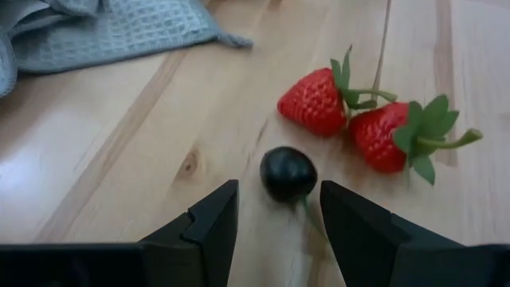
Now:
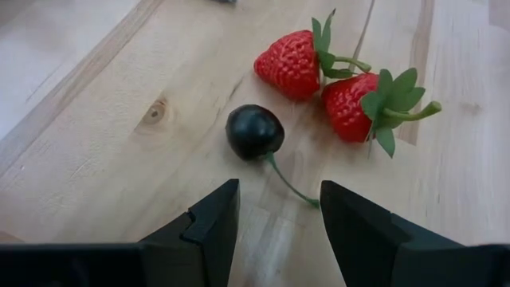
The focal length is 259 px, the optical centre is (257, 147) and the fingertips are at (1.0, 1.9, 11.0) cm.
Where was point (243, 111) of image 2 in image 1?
[273, 154]
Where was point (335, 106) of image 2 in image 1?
[365, 140]
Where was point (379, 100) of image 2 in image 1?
[411, 132]
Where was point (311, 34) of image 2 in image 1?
[331, 72]
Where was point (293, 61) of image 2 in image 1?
[317, 102]
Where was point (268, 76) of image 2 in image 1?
[292, 117]
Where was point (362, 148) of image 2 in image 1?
[400, 178]
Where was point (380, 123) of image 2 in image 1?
[415, 152]
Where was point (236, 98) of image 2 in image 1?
[264, 141]
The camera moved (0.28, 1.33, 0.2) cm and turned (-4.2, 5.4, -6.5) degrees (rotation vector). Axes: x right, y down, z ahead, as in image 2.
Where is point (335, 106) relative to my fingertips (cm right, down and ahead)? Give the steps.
Same point in image 1: (365, 140)
Lens distortion: small
With the camera's turn undone = (365, 140) rotated by (4.2, -5.4, 6.5) degrees = (339, 132)
Parallax in y = 132 − 106 = 26 px
Pixels from centre = 132 − 147 = -15 px
Depth = (focal length × move down − pixels from centre × move ahead) ÷ parallax = (259 × 1.33 − (-15) × 0.2) ÷ 26 = (344.47 − (-3)) ÷ 26 = 347.47 ÷ 26 = 13.4 cm
Right of the camera = (x − centre x) × depth ÷ focal length = (335 − 257) × 13.4 ÷ 259 = 4.0 cm
Down from the camera = (y − centre y) × depth ÷ focal length = (106 − 147) × 13.4 ÷ 259 = -2.1 cm
Offset = (right, down, depth) − fingertips = (4.0, -2.1, 13.4) − (1.0, 1.9, 11.0) = (3.0, -4.0, 2.4) cm
Between the fingers? no
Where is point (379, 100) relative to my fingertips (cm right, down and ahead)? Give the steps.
Same point in image 1: (411, 132)
Lens distortion: small
With the camera's turn undone = (411, 132) rotated by (4.2, -5.4, 6.5) degrees = (382, 130)
Parallax in y = 130 − 100 = 30 px
Pixels from centre = 130 − 147 = -17 px
Depth = (focal length × move down − pixels from centre × move ahead) ÷ parallax = (259 × 1.33 − (-17) × 0.2) ÷ 30 = (344.47 − (-3.4)) ÷ 30 = 347.87 ÷ 30 = 11.6 cm
Right of the camera = (x − centre x) × depth ÷ focal length = (379 − 257) × 11.6 ÷ 259 = 5.5 cm
Down from the camera = (y − centre y) × depth ÷ focal length = (100 − 147) × 11.6 ÷ 259 = -2.1 cm
Offset = (right, down, depth) − fingertips = (5.5, -2.1, 11.6) − (1.0, 1.9, 11.0) = (4.5, -4.0, 0.6) cm
Between the fingers? no
